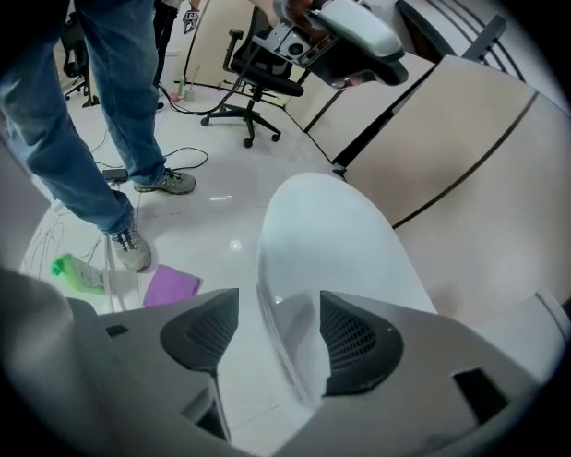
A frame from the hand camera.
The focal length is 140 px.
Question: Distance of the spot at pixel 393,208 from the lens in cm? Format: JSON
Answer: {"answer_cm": 90.9}

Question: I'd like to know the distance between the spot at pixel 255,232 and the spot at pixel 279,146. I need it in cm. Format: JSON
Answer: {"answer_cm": 93.8}

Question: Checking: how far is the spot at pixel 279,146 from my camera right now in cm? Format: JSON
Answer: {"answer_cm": 114.0}

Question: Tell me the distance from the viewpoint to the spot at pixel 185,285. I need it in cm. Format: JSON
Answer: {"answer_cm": 35.9}

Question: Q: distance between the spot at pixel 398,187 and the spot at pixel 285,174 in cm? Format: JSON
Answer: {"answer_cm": 87.6}

